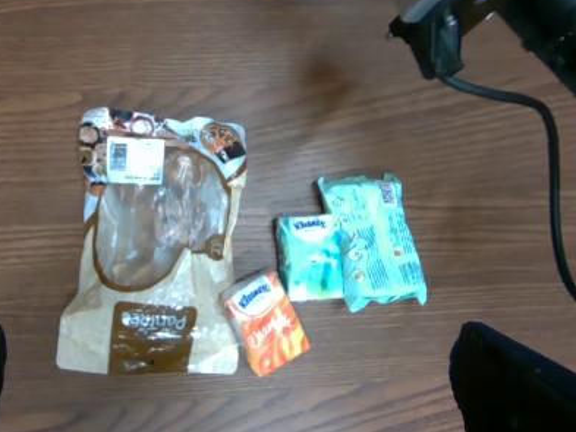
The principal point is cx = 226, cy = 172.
State the position of the barcode label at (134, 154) relative to the fingertips of the gripper as x, y, z values in centimetres, with the camera axes being x right, y down, z forward. [-7.9, -4.9, 31.5]
